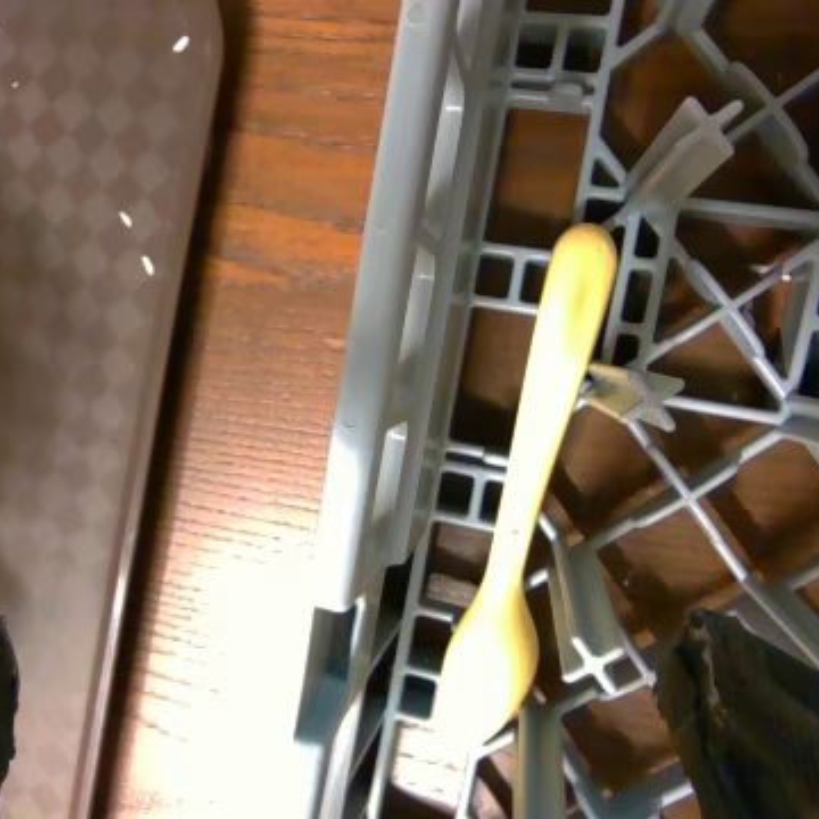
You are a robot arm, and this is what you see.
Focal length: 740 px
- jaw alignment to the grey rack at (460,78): right by 0.03 metres; up by 0.07 metres
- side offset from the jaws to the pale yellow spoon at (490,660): right by 0.05 metres
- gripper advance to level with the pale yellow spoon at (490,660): 0.09 metres
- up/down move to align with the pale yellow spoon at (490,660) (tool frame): down by 0.08 metres
